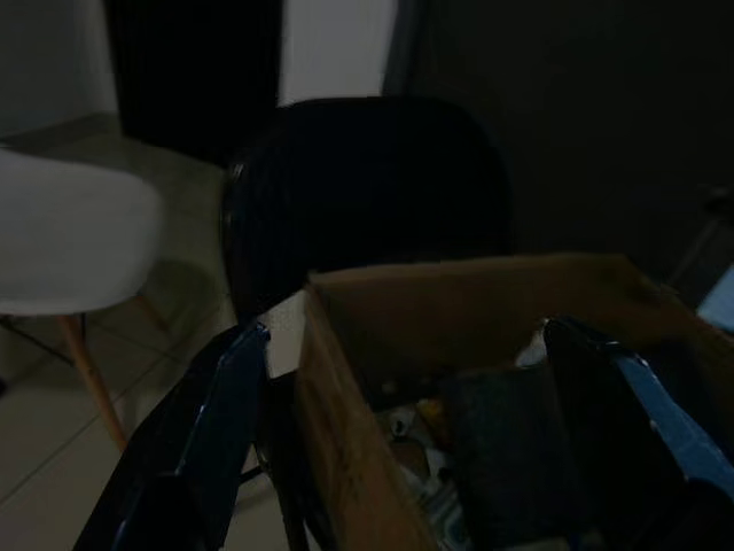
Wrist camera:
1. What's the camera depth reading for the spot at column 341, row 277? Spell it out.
forty-nine centimetres
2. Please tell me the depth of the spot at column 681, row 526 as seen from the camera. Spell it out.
seven centimetres
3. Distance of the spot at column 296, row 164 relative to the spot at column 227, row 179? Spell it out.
seven centimetres
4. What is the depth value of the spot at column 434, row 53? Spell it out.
seventy-two centimetres
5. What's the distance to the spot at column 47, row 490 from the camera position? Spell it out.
eighty-three centimetres
